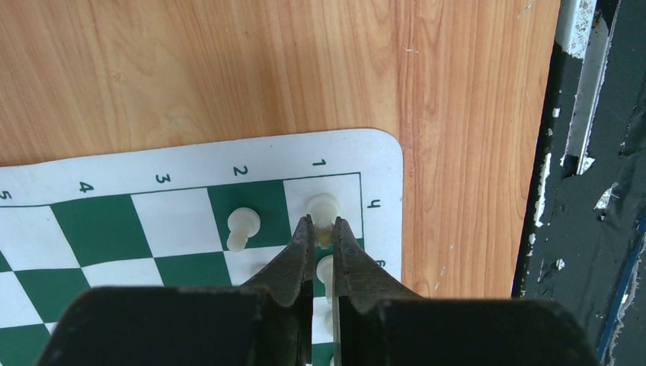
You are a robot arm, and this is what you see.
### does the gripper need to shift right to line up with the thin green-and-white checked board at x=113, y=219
No

